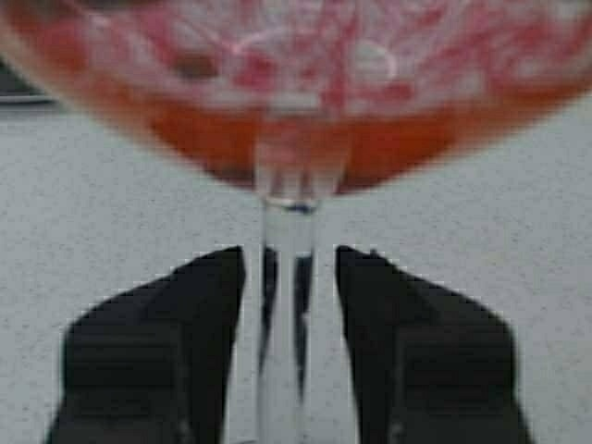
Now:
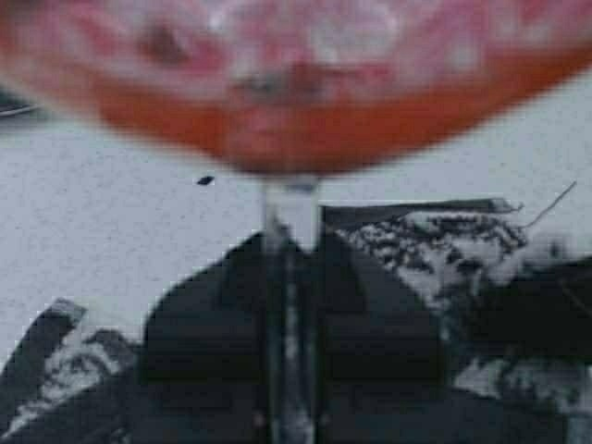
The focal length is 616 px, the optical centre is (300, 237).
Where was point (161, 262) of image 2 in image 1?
[202, 217]
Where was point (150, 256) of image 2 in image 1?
[191, 213]
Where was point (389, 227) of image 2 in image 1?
hidden
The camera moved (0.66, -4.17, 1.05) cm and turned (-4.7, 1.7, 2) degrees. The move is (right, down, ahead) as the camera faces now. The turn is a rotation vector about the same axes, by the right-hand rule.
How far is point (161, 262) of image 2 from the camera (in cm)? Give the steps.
In image 1: (202, 217)
Lens distortion: small
Without the rotation = (202, 217) rotated by (4.7, -1.7, -2) degrees = (181, 170)
Disparity in y = 170 - 262 = -92 px
Pixels from centre = 170 - 237 = -67 px
Depth = (focal length * move down - pixels from centre * move ahead) / disparity = (616 * (-4.17) - (-67) * 1.05) / (-92) = (-2568.72 - (-70.35)) / (-92) = -2498.37 / (-92) = 27.2 cm
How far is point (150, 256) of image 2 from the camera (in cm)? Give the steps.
In image 1: (191, 213)
Lens distortion: small
Without the rotation = (191, 213) rotated by (4.7, -1.7, -2) degrees = (170, 166)
Disparity in y = 166 - 256 = -90 px
Pixels from centre = 166 - 237 = -71 px
Depth = (focal length * move down - pixels from centre * move ahead) / disparity = (616 * (-4.17) - (-71) * 1.05) / (-90) = (-2568.72 - (-74.55)) / (-90) = -2494.17 / (-90) = 27.7 cm
